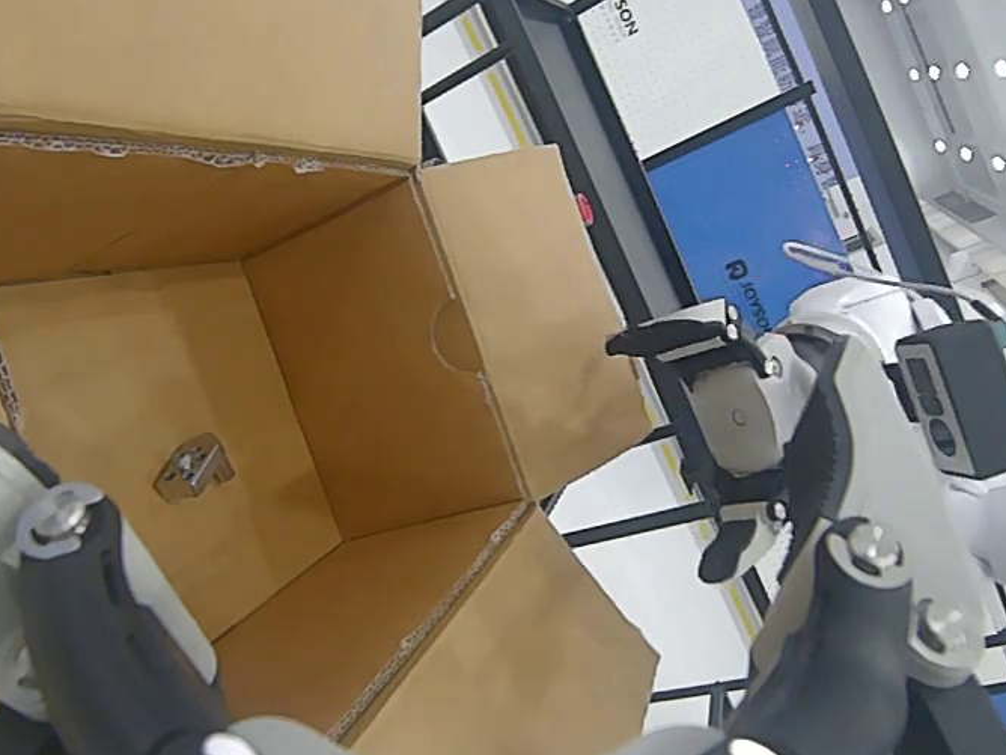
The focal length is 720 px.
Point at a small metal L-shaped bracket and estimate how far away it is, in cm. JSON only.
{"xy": [195, 467], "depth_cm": 41.0}
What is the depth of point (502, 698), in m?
0.321
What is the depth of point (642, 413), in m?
0.538
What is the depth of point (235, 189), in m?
0.346
